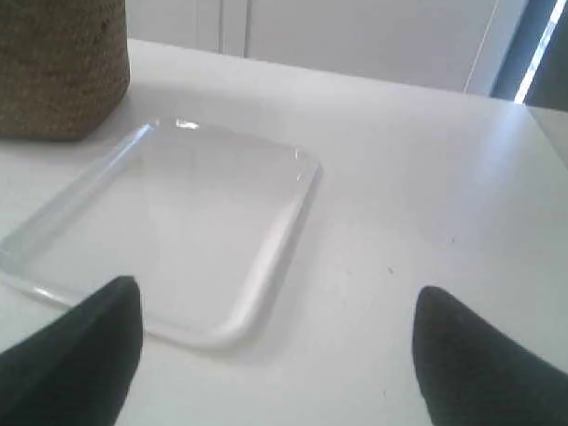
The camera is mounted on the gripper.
**Question:** Does the white table at [432, 175] or the straw basket at [49, 63] sit farther from the camera?
**Answer:** the white table

**Question:** what is distance of the white tray at [171, 213] to the camera
**Answer:** 0.394 m

**Question:** At what distance from the camera does the surface at [204, 4] appear?
**Answer:** 0.731 m

